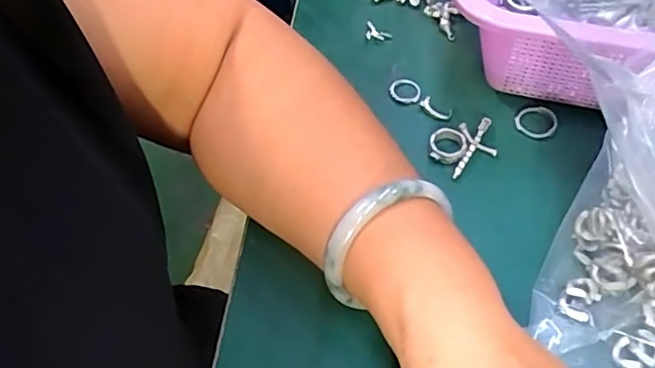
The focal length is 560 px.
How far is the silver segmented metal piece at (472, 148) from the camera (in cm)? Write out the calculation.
Edge pixels: (490, 118), (452, 179)
Actual size ~ 4.2 cm
Apparent size = sqrt((490 - 452)**2 + (179 - 118)**2) = 72 px
Depth = focal length * actual size / apparent size = 560 * 4.2 / 72 = 32.7 cm
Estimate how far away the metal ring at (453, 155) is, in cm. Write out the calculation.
Edge pixels: (429, 146), (467, 146)
Actual size ~ 2.3 cm
Apparent size = 467 - 429 = 38 px
Depth = focal length * actual size / apparent size = 560 * 2.3 / 38 = 33.9 cm
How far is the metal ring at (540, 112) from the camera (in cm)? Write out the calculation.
Edge pixels: (514, 122), (558, 122)
Actual size ~ 2.7 cm
Apparent size = 558 - 514 = 44 px
Depth = focal length * actual size / apparent size = 560 * 2.7 / 44 = 34.4 cm
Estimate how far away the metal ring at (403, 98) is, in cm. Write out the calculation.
Edge pixels: (388, 91), (421, 91)
Actual size ~ 2.1 cm
Apparent size = 421 - 388 = 33 px
Depth = focal length * actual size / apparent size = 560 * 2.1 / 33 = 35.6 cm
